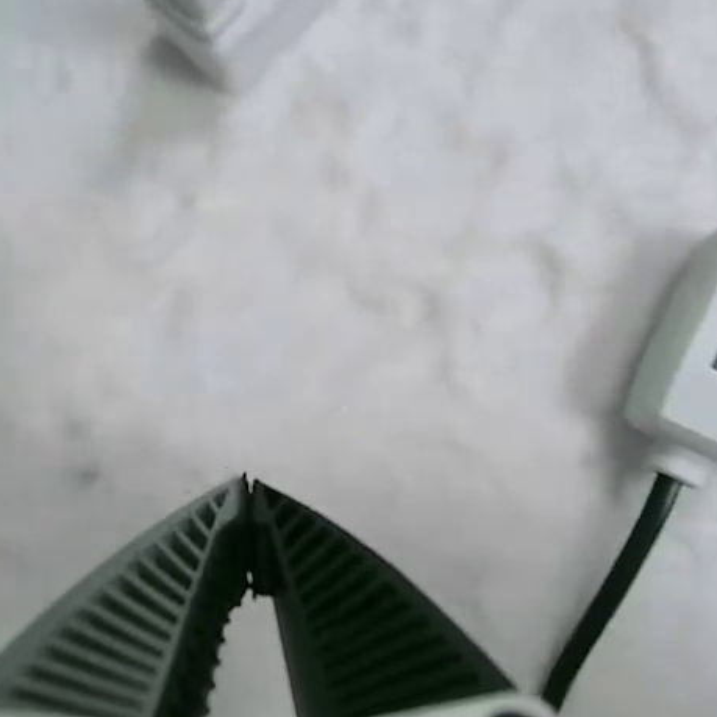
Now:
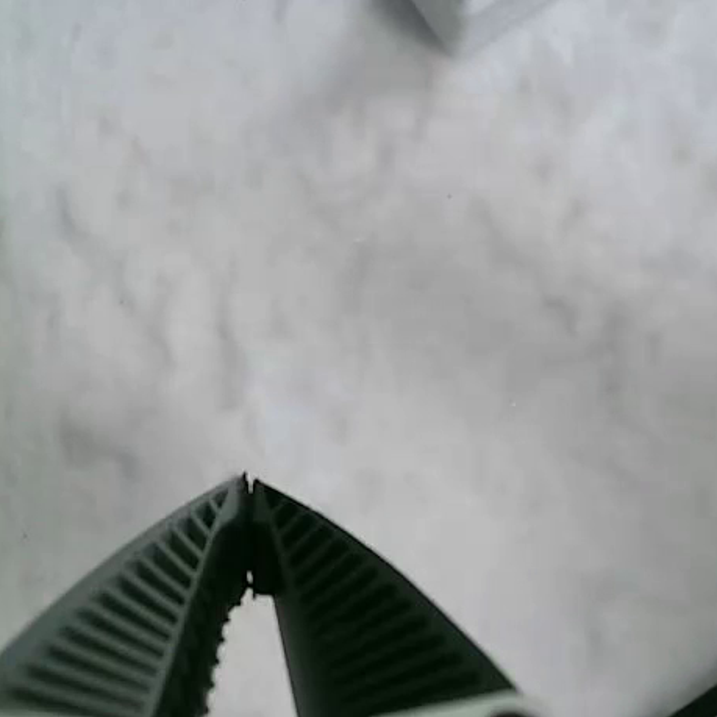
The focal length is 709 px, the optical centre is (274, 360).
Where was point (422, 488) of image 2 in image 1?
hidden
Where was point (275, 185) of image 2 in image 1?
[92, 244]
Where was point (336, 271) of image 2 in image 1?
[164, 313]
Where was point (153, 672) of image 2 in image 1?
on the gripper
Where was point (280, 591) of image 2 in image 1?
on the gripper
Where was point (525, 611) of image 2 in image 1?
hidden
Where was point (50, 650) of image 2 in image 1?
on the gripper
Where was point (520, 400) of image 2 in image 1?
[358, 401]
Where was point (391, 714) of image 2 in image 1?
on the gripper
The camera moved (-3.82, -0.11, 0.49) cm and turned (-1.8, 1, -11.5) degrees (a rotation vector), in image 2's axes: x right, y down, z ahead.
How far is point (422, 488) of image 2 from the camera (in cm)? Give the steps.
Match in image 1: hidden, so can't triangulate
Depth: about 15.3 cm
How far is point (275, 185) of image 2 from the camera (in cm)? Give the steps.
Match in image 1: (92, 244)
Lens distortion: small
Corrected for the turn = (92, 244) rotated by (1.8, -1, 11.5) degrees = (107, 185)
Parallax in x = 107 - 275 = -168 px
Pixels from centre = 107 - 274 = -167 px
Depth = (focal length * move right - pixels from centre * move ahead) / parallax = (709 * (-3.82) - (-167) * 0.49) / (-168) = (-2708.38 - (-81.83)) / (-168) = -2626.55 / (-168) = 15.6 cm
